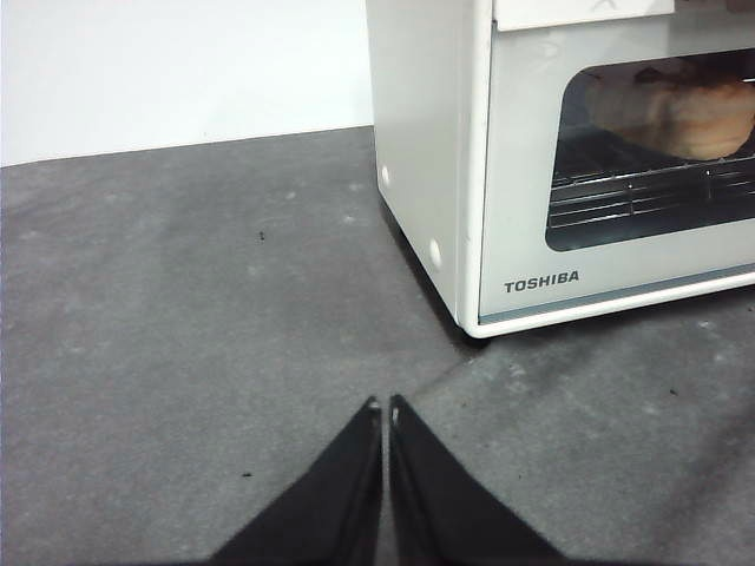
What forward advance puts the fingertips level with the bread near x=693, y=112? 18.3 centimeters
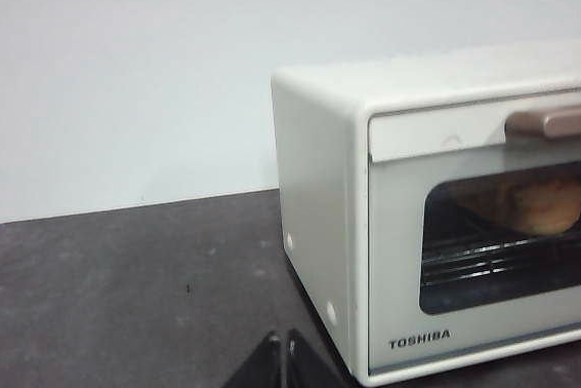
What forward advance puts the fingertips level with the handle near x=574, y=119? 10.9 centimeters
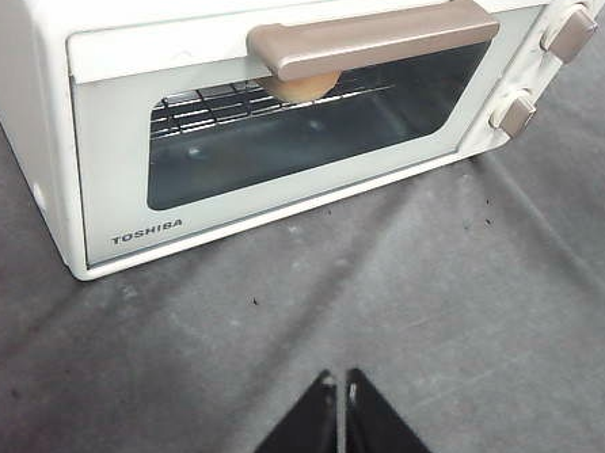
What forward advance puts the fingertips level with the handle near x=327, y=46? 16.7 centimeters
